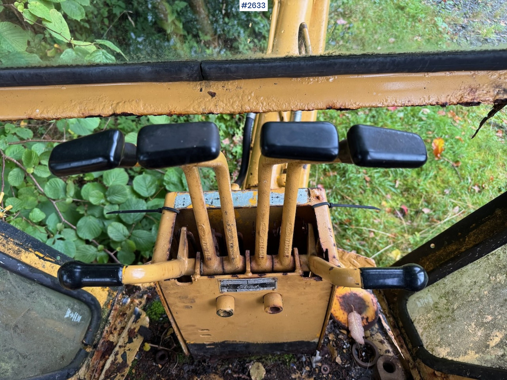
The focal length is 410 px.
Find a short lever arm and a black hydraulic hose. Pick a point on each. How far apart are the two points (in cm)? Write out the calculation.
Short lever arm: at (369, 275), depth ≈ 51.3 cm
Black hydraulic hose: at (246, 148), depth ≈ 91.7 cm
Offset in the image plane ≈ 25.6 cm
Depth offset = 91.7 - 51.3 = 40.4 cm
Distance = √(offset in the image plane² + depth offset²) = √(25.6² + 40.4²) = 47.8 cm
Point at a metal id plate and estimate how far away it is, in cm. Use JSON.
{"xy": [247, 285], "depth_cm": 62.6}
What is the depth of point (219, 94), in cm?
56.4
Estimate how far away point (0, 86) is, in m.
0.541
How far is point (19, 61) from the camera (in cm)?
54.9
